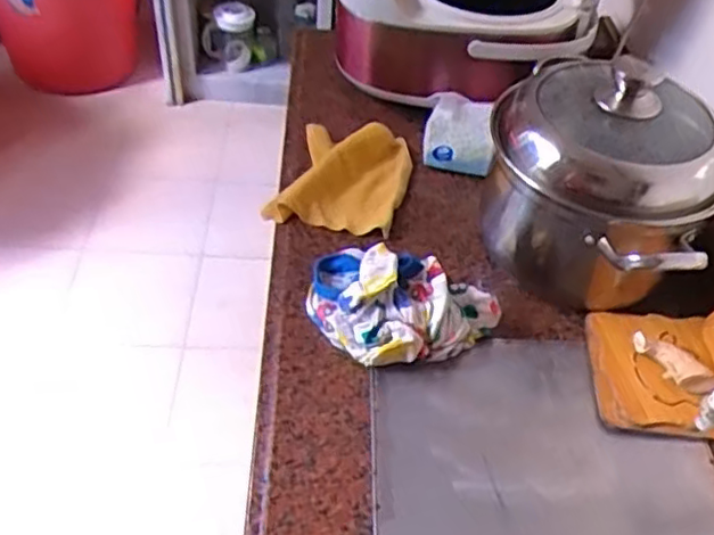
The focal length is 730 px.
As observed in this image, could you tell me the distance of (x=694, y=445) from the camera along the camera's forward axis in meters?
0.663

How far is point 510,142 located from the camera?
73.7 centimetres

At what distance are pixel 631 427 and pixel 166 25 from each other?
184.6cm

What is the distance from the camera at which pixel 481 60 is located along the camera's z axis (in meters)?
0.913

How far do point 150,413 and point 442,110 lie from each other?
3.642 ft

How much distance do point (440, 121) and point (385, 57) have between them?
150 millimetres

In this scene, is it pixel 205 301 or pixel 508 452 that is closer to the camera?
pixel 508 452

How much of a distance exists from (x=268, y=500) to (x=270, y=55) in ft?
6.064

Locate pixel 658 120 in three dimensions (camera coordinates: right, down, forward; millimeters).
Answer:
(284, -139, 673)

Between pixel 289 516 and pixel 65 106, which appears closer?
pixel 289 516

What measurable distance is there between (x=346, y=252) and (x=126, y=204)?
143.3 centimetres

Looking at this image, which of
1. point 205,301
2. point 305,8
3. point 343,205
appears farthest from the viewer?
point 305,8

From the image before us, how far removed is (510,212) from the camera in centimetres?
76.5

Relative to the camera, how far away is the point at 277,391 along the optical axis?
67.8 centimetres

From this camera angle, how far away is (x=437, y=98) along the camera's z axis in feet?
2.937

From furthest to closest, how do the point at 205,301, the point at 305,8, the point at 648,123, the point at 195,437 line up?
the point at 305,8 → the point at 205,301 → the point at 195,437 → the point at 648,123

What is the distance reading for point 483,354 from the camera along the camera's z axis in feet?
2.366

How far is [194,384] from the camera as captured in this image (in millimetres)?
1660

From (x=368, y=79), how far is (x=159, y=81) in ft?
5.010

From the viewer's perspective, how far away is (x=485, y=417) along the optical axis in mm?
672

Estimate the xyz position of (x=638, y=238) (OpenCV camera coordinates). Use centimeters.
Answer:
(26.1, -2.7, 66.4)

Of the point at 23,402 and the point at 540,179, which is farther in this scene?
the point at 23,402

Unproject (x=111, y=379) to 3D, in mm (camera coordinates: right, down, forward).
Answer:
(-563, 257, 1689)
